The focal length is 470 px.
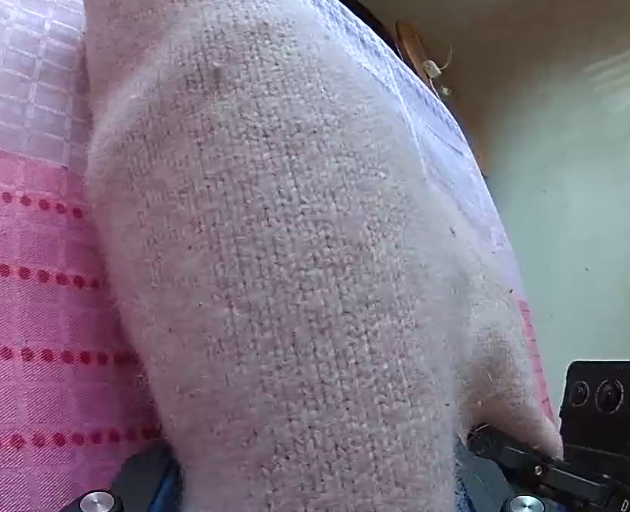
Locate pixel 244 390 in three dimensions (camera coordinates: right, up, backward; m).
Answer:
(-0.013, -0.024, -0.083)

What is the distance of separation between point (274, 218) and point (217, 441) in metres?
0.04

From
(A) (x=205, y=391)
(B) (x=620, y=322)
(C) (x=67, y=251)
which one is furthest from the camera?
(B) (x=620, y=322)

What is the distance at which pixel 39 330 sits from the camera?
103 millimetres

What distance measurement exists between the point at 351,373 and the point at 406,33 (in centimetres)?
138.3

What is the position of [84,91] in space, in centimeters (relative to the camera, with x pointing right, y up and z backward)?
(-8.0, 5.9, -14.4)

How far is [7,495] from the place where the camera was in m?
0.08

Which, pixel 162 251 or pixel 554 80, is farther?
pixel 554 80

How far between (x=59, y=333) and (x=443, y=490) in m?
0.10

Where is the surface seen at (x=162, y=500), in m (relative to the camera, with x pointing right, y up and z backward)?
(-0.030, -0.047, -0.079)

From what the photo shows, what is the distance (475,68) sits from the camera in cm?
160.0

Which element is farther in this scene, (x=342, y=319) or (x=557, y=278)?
(x=557, y=278)

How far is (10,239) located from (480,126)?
169.1cm

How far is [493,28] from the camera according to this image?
1.49m

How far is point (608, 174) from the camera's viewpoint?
134.5 cm

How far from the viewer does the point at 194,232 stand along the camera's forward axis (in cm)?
9.2

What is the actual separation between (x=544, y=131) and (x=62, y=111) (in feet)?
5.38

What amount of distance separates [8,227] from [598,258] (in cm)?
160.5

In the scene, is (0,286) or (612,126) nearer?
(0,286)

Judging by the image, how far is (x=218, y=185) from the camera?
0.09m

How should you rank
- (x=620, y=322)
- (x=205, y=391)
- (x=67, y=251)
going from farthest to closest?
(x=620, y=322) > (x=67, y=251) > (x=205, y=391)

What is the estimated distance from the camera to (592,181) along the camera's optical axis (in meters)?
1.37

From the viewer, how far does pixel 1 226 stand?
0.10 metres
